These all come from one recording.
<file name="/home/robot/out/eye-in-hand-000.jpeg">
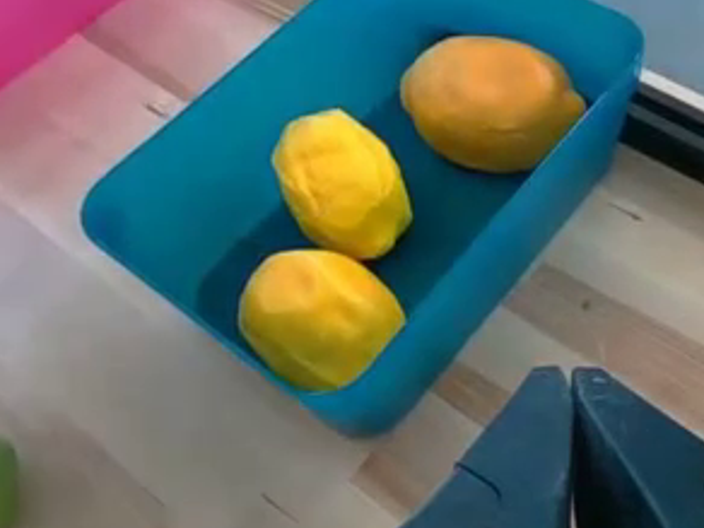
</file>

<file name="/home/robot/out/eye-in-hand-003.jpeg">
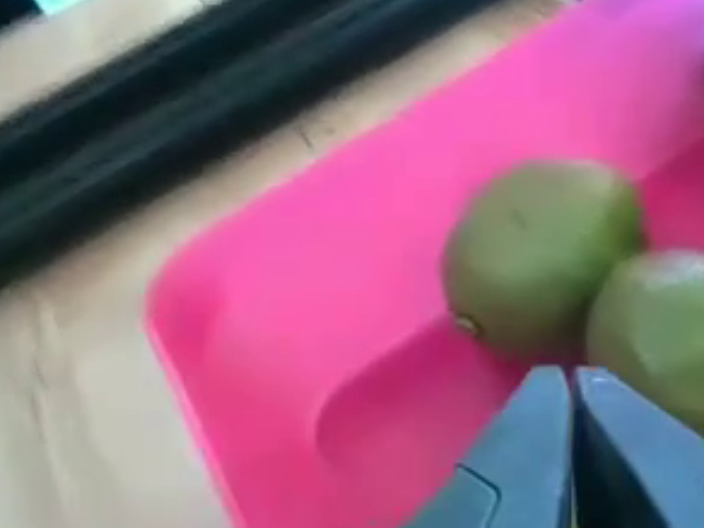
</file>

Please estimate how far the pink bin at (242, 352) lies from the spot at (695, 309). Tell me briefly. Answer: I'd say 109 mm.
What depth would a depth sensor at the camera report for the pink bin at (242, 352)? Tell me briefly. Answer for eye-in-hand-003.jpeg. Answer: That's 200 mm.
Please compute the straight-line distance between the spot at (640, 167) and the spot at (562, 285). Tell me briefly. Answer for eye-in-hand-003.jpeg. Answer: Somewhere around 66 mm.
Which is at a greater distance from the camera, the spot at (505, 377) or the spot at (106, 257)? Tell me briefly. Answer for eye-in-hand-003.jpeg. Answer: It would be the spot at (106, 257).
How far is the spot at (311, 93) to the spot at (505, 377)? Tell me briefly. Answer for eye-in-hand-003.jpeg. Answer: approx 153 mm
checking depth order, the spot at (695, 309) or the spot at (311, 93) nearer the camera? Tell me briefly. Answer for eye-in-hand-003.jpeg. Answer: The spot at (695, 309) is closest.
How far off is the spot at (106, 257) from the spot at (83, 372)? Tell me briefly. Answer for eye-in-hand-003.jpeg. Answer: It's about 50 mm.
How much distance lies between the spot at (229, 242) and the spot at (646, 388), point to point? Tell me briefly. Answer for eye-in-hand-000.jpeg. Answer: 179 mm
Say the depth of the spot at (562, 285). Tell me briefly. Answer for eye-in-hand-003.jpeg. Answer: Estimated at 184 mm.
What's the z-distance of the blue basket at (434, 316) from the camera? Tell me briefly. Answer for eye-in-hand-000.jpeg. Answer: Close to 252 mm.
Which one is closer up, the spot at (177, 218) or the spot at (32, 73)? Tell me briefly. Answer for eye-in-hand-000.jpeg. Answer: Pretty sure it's the spot at (177, 218).
